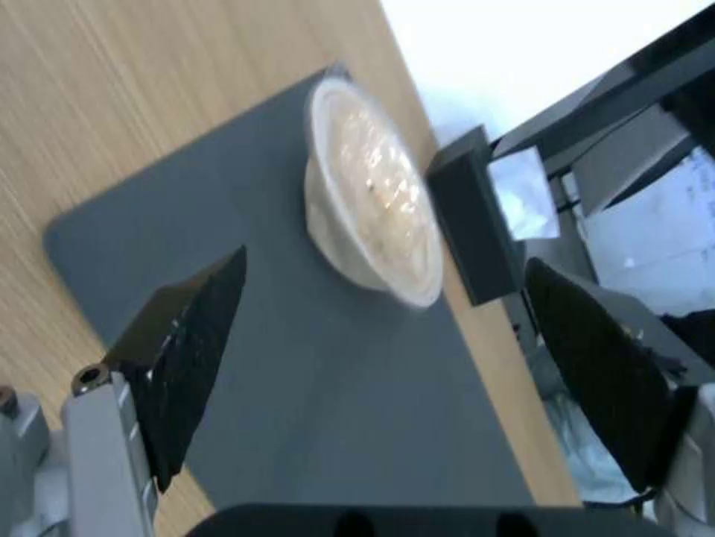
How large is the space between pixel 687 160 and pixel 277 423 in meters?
2.734

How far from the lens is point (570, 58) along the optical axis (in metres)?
0.587

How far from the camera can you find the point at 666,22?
1.738 feet

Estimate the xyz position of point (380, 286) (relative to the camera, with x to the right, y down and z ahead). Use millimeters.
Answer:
(24, 11, 338)

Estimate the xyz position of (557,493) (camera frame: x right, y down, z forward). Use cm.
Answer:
(43.8, 36.1, 77.3)

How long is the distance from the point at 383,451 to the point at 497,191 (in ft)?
1.312

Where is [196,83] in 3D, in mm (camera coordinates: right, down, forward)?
(-131, -116, 295)

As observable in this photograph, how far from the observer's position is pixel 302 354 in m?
0.314

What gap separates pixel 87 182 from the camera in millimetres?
217

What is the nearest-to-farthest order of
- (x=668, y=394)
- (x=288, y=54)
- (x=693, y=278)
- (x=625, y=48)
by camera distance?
1. (x=668, y=394)
2. (x=288, y=54)
3. (x=625, y=48)
4. (x=693, y=278)

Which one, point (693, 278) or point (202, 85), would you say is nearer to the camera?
point (202, 85)

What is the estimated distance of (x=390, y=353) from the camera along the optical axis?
1.359ft

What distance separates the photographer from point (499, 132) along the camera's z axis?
26.35 inches

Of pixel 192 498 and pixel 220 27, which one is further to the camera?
pixel 220 27

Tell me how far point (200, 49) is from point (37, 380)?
22.6 cm

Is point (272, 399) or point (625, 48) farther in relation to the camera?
point (625, 48)

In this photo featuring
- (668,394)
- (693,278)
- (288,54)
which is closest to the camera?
(668,394)

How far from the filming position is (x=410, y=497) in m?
0.381

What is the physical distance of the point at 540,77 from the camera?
2.013 feet

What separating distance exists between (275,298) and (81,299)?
5.37 inches

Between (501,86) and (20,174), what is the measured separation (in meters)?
0.662

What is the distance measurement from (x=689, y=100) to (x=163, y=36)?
883 millimetres

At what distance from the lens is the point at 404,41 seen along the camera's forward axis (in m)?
0.669
